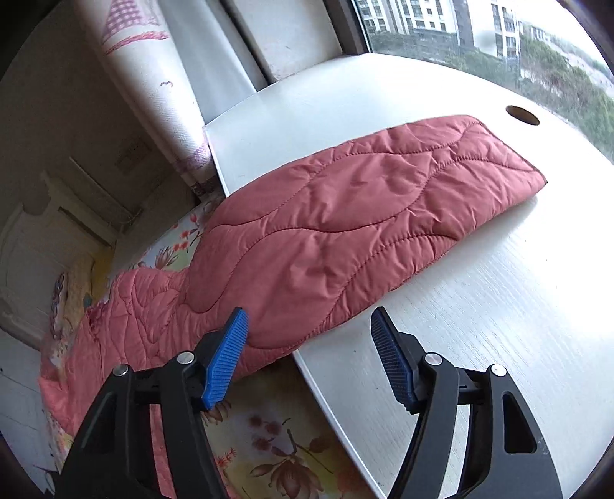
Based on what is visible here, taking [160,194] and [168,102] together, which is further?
[160,194]

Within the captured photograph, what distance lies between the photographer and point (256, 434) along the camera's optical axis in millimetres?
169

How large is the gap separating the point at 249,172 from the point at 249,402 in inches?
9.48

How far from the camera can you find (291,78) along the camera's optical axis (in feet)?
1.412

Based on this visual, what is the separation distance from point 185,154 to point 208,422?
380 millimetres

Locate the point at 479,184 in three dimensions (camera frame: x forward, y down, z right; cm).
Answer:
(12.2, -4.7, 11.4)

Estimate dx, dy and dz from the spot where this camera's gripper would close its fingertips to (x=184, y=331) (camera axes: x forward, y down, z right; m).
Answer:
(0.047, 0.028, -0.105)

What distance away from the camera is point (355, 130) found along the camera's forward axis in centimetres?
23.2

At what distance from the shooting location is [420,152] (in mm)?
151

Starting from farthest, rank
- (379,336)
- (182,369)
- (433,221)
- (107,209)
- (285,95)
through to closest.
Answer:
1. (107,209)
2. (285,95)
3. (433,221)
4. (379,336)
5. (182,369)

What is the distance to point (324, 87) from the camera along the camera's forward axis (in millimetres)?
331

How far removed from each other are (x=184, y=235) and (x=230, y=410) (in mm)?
280

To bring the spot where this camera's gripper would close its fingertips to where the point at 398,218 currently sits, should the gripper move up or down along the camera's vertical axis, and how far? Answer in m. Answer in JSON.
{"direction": "up", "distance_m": 0.058}

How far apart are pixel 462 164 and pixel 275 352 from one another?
178 millimetres

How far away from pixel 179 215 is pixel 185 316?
2.138ft

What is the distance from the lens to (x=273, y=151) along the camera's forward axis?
26.1cm

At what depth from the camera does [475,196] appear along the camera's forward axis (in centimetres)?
11.9

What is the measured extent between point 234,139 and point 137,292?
0.278 metres

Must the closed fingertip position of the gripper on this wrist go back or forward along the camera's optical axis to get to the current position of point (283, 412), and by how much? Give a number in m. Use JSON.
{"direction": "forward", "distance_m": 0.045}

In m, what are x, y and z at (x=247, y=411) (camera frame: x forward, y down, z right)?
(0.184, 0.147, -0.056)

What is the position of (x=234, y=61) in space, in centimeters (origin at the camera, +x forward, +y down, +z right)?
(39.8, -45.2, -17.0)

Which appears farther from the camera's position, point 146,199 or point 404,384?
point 146,199

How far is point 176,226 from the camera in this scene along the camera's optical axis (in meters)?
0.381

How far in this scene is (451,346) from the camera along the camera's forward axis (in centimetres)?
10.0

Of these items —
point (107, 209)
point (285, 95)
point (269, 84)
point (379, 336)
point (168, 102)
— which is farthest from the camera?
point (107, 209)

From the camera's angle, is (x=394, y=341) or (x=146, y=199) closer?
(x=394, y=341)

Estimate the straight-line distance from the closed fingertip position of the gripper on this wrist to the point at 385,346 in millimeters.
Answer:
53
